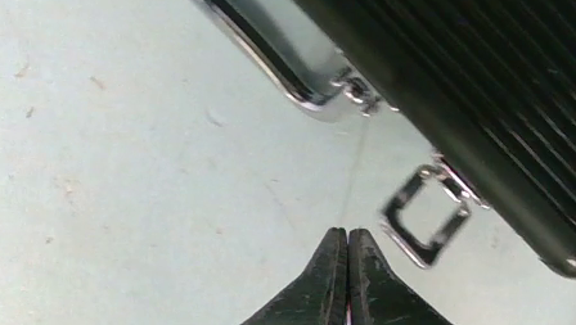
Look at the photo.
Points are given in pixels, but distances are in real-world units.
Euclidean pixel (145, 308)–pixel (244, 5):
155 millimetres
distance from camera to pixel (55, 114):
264 millimetres
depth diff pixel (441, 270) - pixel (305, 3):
77 millimetres
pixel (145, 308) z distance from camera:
281 millimetres
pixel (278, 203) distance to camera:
251 millimetres
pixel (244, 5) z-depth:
232 millimetres
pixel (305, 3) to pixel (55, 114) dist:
150 millimetres
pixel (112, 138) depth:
261 millimetres
